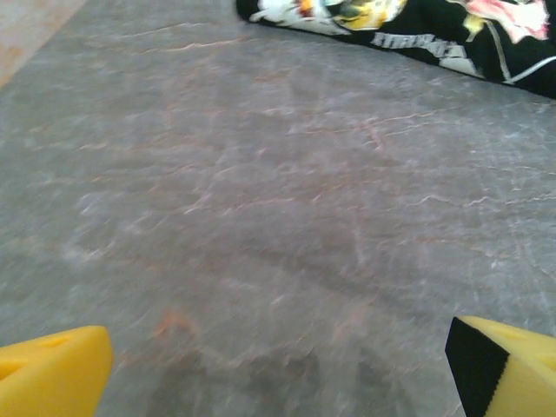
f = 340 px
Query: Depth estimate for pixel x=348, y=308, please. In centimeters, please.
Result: roughly 14.7 cm
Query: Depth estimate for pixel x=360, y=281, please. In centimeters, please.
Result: roughly 15.2 cm
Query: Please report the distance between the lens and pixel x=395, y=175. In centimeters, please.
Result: roughly 17.6 cm
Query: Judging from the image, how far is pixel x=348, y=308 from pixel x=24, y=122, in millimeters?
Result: roughly 208 mm
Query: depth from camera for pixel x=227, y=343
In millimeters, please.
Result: roughly 143 mm
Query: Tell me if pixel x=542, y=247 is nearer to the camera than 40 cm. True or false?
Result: true
